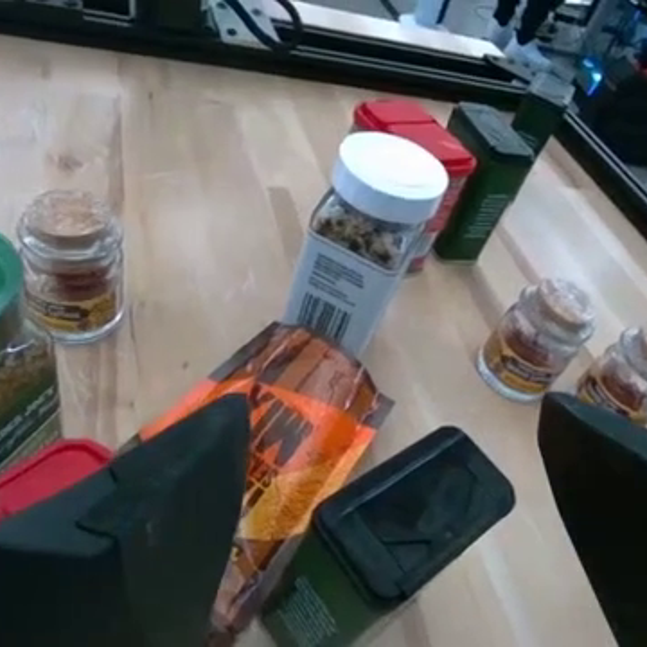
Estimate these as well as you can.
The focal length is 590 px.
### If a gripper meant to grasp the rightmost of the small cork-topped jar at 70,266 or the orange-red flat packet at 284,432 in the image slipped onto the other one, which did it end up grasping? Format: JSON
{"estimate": "the small cork-topped jar"}

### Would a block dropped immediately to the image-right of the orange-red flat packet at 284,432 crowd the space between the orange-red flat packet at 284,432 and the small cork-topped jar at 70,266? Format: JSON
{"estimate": "no"}

